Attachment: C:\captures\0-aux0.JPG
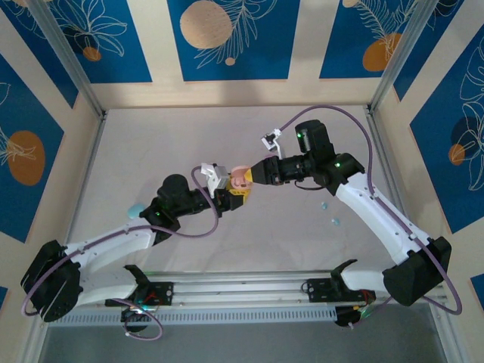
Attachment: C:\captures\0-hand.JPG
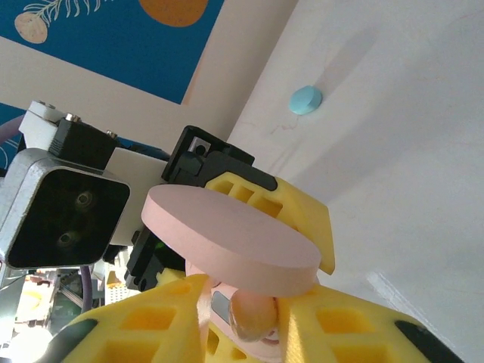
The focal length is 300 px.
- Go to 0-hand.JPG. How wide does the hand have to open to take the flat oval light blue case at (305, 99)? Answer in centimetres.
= 5.7
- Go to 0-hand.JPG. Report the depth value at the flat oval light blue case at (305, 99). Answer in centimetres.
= 49.6
